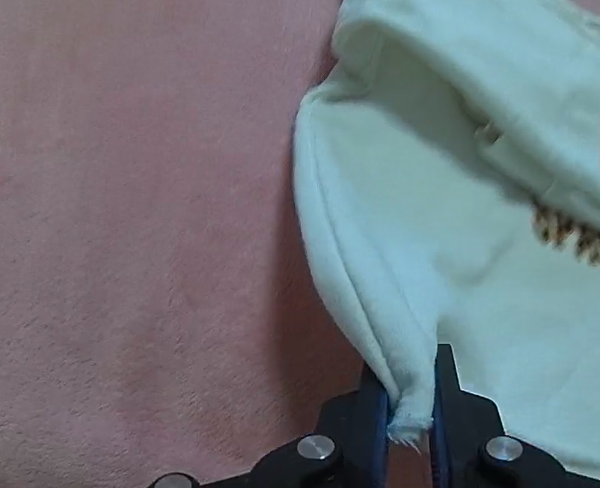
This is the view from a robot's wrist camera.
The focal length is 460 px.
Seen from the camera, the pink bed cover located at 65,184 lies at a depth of 0.147 metres.
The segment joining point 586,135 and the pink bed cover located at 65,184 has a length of 0.305 metres.
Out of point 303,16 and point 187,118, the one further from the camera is point 303,16.
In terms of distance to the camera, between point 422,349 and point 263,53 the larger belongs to point 263,53.
